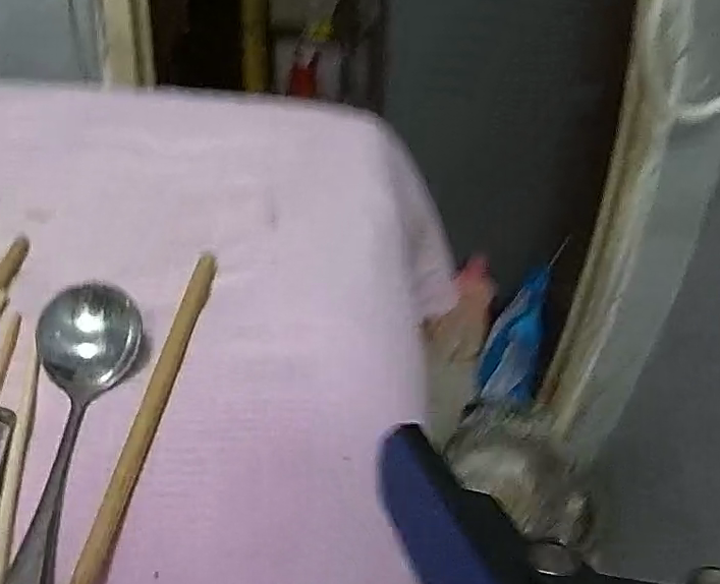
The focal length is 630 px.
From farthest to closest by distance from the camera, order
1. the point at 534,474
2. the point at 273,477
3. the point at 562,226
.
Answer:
the point at 562,226
the point at 534,474
the point at 273,477

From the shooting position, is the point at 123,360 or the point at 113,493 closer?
the point at 113,493

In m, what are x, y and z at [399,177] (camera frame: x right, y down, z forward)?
(0.030, -0.081, 0.450)

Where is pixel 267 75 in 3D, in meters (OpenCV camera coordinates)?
(-0.256, -0.643, 1.779)

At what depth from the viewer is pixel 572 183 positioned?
1221 mm

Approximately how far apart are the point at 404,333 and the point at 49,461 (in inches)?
5.97

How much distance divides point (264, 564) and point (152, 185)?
25.9 cm

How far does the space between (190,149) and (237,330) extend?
7.89 inches

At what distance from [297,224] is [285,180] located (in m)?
0.06

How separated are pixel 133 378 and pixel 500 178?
42.64 inches

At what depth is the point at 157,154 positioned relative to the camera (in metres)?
0.40

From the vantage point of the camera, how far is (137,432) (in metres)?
0.20

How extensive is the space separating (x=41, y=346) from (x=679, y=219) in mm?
856

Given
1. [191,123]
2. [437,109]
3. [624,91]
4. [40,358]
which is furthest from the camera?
[437,109]

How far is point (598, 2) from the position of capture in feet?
3.36

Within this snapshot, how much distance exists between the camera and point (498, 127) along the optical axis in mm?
1152

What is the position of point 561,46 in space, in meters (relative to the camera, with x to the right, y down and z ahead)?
(0.401, -0.437, 1.069)

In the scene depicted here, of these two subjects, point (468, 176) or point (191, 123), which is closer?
point (191, 123)

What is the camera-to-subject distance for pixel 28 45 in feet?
2.30

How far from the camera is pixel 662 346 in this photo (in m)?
0.91

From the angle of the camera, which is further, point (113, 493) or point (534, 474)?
point (534, 474)

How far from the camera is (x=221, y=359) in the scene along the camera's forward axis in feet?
0.79

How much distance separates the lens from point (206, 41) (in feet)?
4.75
